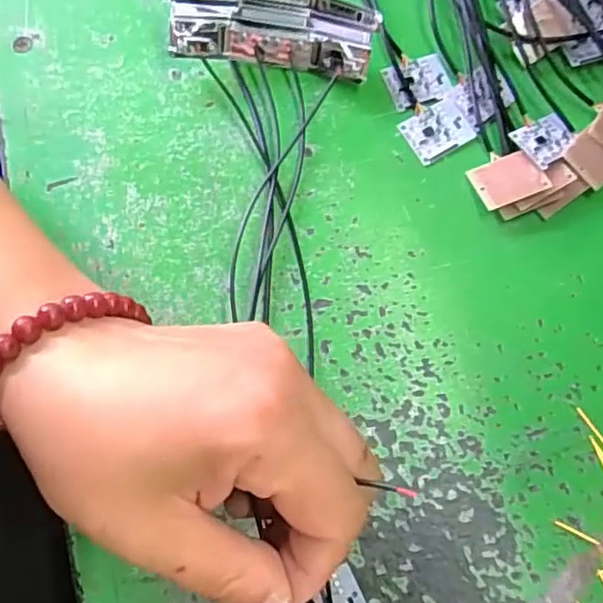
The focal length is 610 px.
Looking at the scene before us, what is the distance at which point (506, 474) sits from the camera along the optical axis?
0.267m

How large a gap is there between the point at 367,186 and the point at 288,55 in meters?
0.078

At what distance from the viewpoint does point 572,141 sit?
0.992ft

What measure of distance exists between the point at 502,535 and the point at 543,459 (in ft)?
0.124

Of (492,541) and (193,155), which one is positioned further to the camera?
(193,155)

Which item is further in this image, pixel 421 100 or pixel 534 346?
pixel 421 100

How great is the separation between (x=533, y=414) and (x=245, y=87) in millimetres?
208

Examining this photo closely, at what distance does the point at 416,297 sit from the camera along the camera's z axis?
284 millimetres

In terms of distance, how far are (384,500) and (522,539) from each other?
60 mm

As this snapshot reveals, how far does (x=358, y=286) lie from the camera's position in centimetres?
28.5

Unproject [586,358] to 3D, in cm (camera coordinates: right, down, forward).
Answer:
(13.2, 2.6, 28.3)

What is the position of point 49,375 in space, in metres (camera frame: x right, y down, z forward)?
(-0.073, 0.021, 0.177)

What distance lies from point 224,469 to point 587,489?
0.599ft

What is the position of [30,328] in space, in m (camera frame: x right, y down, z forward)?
(-0.080, 0.008, 0.180)

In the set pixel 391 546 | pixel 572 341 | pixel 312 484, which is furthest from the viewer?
pixel 572 341

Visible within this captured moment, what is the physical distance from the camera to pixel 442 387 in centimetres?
27.5

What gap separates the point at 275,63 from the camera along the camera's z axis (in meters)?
0.308

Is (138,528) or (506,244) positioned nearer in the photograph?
(138,528)

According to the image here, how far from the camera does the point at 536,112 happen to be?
31.0 centimetres

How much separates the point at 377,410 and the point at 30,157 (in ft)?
0.667

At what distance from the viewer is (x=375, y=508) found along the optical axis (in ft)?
0.859

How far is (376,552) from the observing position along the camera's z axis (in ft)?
0.847

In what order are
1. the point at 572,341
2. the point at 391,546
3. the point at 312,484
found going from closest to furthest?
the point at 312,484
the point at 391,546
the point at 572,341
